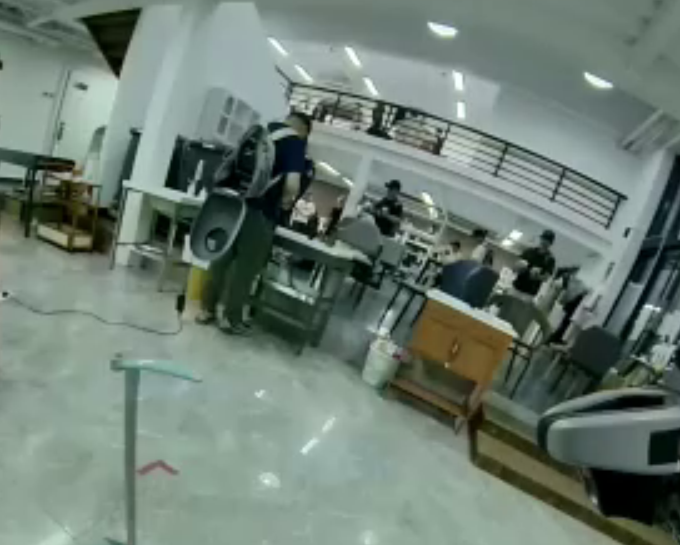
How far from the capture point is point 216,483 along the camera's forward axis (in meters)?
1.101

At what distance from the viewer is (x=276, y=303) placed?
3.060 metres

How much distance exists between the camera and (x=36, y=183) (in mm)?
3365

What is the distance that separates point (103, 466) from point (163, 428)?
33.0 centimetres

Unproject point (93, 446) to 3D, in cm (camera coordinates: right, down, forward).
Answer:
(-84.6, 54.9, 102.7)

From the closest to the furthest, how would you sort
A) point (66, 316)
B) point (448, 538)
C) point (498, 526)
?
point (448, 538) → point (498, 526) → point (66, 316)

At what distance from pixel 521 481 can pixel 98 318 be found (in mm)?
2708

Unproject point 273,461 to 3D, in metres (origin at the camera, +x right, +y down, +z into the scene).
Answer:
(-0.259, 0.743, 1.353)

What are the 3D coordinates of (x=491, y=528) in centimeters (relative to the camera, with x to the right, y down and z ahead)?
(73.7, 111.2, 141.1)

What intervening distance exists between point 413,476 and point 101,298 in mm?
2286

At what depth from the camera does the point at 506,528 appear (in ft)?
4.760

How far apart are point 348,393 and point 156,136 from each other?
9.295ft

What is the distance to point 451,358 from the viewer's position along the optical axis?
229.5 centimetres

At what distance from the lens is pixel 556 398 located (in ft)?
11.249

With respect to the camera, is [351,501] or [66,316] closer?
[351,501]

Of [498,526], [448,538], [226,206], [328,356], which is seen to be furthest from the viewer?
[328,356]

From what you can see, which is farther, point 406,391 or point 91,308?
point 406,391

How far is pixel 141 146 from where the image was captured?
3.317m

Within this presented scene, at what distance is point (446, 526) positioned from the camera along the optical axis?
52.27 inches

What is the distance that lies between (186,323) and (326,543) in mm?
1818

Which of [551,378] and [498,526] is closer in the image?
[498,526]

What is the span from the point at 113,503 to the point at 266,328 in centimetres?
211.0

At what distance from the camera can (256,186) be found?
2.328 meters
